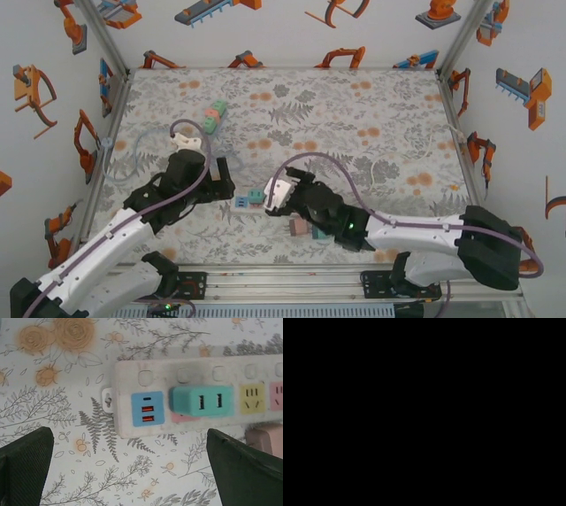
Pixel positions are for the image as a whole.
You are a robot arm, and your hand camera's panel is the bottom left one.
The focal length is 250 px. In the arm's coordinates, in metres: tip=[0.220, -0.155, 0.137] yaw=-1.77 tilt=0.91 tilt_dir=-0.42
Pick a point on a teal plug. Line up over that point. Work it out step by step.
Teal plug: pixel (200, 402)
Spot straight below the gripper: (98, 419)
Error right in the picture: about 0.079 m
Error up in the picture: about 0.020 m
Picture right, in the arm's axes = (cos(yaw), sin(yaw)) = (cos(-1.77), sin(-1.77)) = (-0.198, -0.980)
Picture up, in the arm's axes = (-sin(yaw), cos(yaw)) = (0.980, -0.198)
Move = error right * picture right + error up * picture up = 0.079 * (-0.198, -0.980) + 0.020 * (0.980, -0.198) = (0.004, -0.081) m
Goal = tip + move = (0.220, -0.155) + (0.004, -0.081) = (0.224, -0.236) m
Length of the move = sqrt(0.004^2 + (-0.081)^2) = 0.081 m
Already lined up (within 0.02 m)? 0.081 >= 0.02, so no
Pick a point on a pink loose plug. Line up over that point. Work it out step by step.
Pink loose plug: pixel (266, 439)
Spot straight below the gripper: (98, 419)
Error right in the picture: about 0.199 m
Error up in the picture: about -0.026 m
Picture right, in the arm's axes = (cos(yaw), sin(yaw)) = (cos(-1.77), sin(-1.77)) = (-0.198, -0.980)
Picture up, in the arm's axes = (-sin(yaw), cos(yaw)) = (0.980, -0.198)
Move = error right * picture right + error up * picture up = 0.199 * (-0.198, -0.980) + (-0.026) * (0.980, -0.198) = (-0.065, -0.190) m
Goal = tip + move = (0.220, -0.155) + (-0.065, -0.190) = (0.155, -0.345) m
Length of the move = sqrt((-0.065)^2 + (-0.190)^2) = 0.201 m
Already lined up (within 0.02 m)? 0.201 >= 0.02, so no
